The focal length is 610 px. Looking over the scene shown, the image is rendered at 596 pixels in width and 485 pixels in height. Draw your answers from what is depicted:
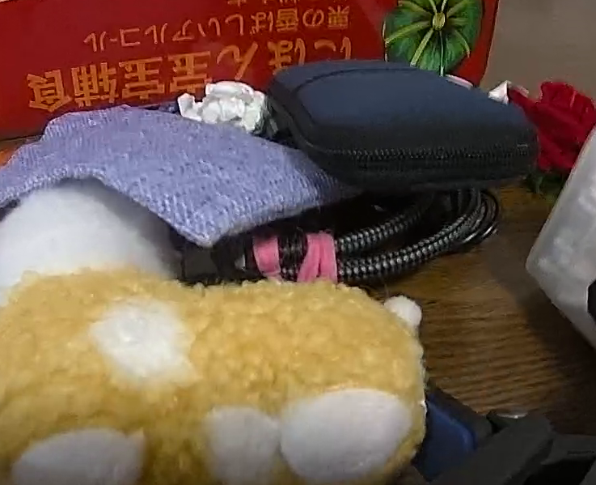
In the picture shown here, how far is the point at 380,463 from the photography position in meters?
0.109

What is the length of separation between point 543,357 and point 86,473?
14.7 centimetres

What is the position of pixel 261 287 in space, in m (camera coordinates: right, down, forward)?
(-0.008, 0.009, 0.127)

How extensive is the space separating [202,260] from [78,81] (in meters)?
0.144

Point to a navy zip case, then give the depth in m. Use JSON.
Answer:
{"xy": [398, 126], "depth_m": 0.170}

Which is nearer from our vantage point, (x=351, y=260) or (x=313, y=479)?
(x=313, y=479)

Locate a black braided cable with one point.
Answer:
(406, 231)

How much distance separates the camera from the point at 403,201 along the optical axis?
0.648 ft

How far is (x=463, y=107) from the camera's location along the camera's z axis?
0.599 feet

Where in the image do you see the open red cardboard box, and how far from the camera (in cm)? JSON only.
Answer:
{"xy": [171, 70], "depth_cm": 26.8}

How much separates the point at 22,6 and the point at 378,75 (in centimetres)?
15.1

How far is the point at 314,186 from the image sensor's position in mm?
175

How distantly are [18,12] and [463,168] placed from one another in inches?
7.53

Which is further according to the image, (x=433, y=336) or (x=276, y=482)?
(x=433, y=336)

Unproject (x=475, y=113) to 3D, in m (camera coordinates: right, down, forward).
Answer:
(0.055, -0.039, 0.177)

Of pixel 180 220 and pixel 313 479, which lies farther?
pixel 180 220

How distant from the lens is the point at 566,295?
17.2 cm

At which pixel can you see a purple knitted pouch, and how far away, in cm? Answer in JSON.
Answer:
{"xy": [171, 175], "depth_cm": 15.7}

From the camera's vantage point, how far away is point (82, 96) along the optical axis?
263mm

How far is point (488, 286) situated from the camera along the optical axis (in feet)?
0.680

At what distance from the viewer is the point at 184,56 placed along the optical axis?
266 millimetres
